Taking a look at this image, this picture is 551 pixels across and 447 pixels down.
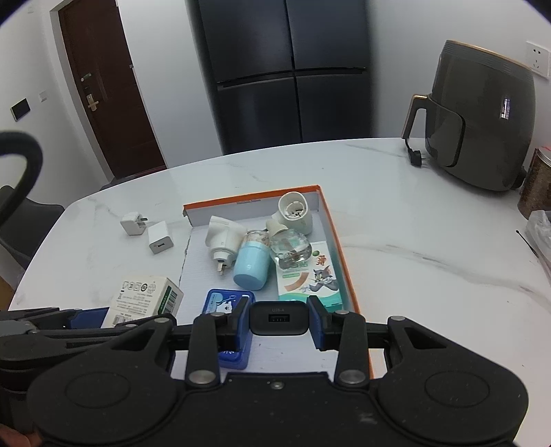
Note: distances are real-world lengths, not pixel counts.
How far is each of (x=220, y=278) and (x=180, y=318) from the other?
8.1 centimetres

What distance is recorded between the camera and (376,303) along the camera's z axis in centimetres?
30.1

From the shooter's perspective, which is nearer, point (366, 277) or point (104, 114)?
point (366, 277)

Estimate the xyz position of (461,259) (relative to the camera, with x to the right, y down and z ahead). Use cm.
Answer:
(28.4, 2.8, 32.2)

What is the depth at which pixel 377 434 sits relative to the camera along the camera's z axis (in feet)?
0.12

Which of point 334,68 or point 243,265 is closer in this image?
point 243,265

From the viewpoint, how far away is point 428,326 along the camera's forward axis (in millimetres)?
264

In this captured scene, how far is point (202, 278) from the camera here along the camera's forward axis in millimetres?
364

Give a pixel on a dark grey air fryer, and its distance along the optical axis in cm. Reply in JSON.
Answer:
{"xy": [482, 131], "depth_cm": 34.1}

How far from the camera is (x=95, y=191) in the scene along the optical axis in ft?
6.75

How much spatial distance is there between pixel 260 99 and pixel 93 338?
4.480 feet

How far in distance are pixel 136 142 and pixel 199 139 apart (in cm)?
124.3

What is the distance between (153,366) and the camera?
5.6cm

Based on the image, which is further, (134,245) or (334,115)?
(334,115)

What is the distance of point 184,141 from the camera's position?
130.3 centimetres

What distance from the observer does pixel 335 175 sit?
1.689 feet

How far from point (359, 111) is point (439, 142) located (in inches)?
38.73

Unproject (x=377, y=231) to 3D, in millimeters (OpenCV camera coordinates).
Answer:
(158, -15, 387)
